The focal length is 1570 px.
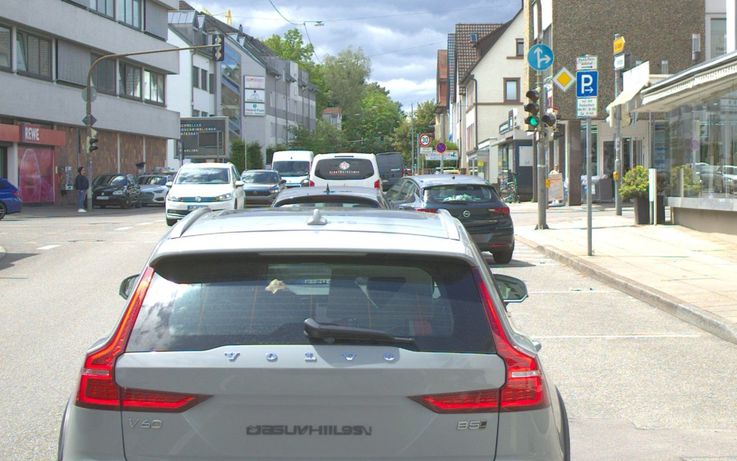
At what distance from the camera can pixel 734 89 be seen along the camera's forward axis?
93.5 feet

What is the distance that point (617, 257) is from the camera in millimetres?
25395

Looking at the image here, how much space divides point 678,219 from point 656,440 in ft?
82.8

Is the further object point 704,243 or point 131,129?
point 131,129

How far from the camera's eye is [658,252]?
1026 inches

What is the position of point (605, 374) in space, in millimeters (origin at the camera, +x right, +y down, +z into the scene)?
(1944, 1174, 12830)

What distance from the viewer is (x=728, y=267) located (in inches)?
892

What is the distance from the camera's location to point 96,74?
7089 cm

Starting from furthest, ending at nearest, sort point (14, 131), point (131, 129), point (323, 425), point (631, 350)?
point (131, 129)
point (14, 131)
point (631, 350)
point (323, 425)

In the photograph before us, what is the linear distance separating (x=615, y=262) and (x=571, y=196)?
94.7ft

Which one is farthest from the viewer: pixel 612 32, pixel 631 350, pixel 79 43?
pixel 79 43

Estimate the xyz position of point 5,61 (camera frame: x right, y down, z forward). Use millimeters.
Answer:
(-14231, -6594, 61542)

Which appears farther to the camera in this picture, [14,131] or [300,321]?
[14,131]

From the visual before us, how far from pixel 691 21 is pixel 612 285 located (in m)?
32.0

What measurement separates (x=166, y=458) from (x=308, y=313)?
2.14m

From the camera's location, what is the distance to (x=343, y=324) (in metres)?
6.73

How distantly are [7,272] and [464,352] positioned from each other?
20689 millimetres

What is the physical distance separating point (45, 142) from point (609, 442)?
2231 inches

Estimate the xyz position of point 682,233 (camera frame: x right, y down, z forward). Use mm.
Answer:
(6182, 63, 30739)

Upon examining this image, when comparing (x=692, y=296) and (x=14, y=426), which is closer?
(x=14, y=426)

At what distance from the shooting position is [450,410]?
4.98 m

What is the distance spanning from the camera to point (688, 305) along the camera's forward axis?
17334mm

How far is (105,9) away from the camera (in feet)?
238
